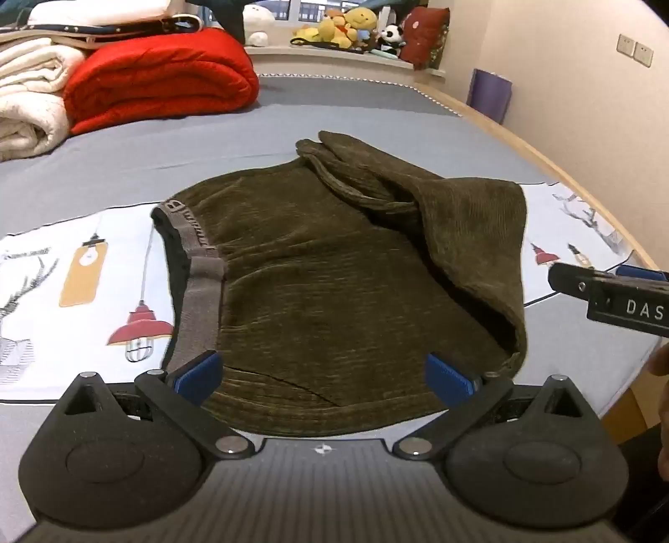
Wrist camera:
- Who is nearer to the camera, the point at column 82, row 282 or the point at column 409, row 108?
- the point at column 82, row 282
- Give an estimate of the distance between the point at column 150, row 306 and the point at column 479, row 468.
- 34.3 centimetres
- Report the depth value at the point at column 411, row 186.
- 36.4 centimetres
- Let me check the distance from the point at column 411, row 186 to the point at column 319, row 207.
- 14.7 centimetres
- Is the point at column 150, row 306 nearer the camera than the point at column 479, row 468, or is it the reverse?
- the point at column 479, row 468
